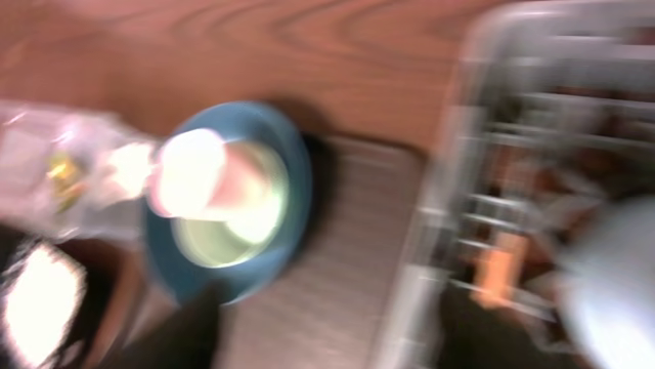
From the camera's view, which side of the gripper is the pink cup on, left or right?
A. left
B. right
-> A
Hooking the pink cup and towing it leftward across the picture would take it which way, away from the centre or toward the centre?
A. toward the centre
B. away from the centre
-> B
